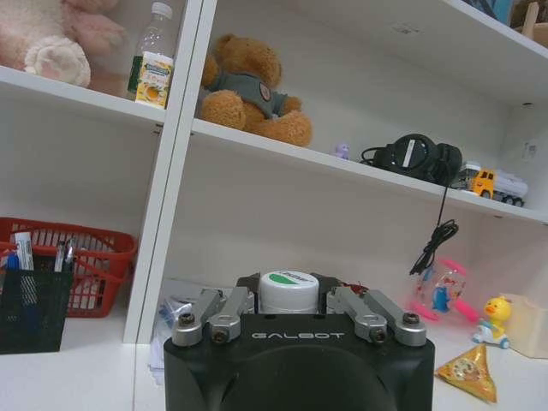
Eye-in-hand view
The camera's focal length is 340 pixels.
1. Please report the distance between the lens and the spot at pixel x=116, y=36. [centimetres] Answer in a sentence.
The camera sees the spot at pixel x=116, y=36 at a depth of 54.0 centimetres.
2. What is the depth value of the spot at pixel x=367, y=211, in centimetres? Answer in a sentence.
The z-distance from the camera to the spot at pixel x=367, y=211 is 89.9 centimetres.
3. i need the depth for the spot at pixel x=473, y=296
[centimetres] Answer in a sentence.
From the viewpoint of this photo, the spot at pixel x=473, y=296 is 105.0 centimetres away.
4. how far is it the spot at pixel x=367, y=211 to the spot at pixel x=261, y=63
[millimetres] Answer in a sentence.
The straight-line distance between the spot at pixel x=367, y=211 and the spot at pixel x=261, y=63 is 478 millimetres.
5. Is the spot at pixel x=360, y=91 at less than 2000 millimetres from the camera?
Yes
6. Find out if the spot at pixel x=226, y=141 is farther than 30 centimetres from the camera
Yes
